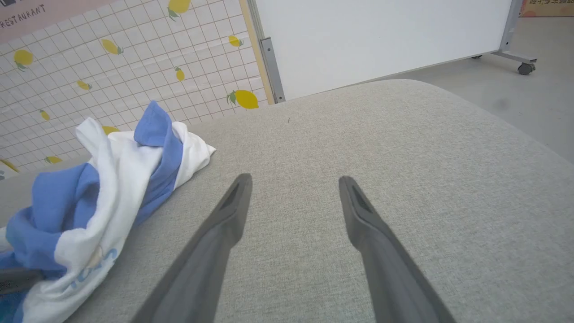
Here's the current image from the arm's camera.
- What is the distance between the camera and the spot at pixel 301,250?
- 17.3 cm.
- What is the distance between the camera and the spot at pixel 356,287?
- 14.4 cm.
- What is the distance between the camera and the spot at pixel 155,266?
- 18.4 cm.
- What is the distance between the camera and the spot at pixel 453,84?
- 111.1 cm.
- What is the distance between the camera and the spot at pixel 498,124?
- 27.4 cm.
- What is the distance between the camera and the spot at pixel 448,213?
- 18.2 cm.
